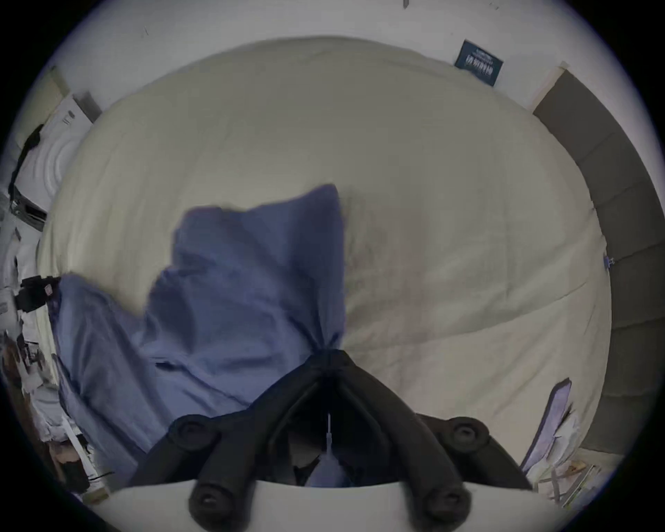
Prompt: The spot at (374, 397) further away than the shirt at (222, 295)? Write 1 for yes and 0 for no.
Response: 0

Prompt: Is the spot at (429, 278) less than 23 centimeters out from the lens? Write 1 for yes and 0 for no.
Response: 1

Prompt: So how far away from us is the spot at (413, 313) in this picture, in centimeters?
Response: approx. 13.9 centimeters

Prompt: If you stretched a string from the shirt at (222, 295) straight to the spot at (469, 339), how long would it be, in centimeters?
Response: approx. 24.6 centimeters

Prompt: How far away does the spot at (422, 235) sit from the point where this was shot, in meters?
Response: approx. 0.152 meters

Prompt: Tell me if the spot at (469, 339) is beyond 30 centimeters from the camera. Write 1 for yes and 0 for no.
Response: 0

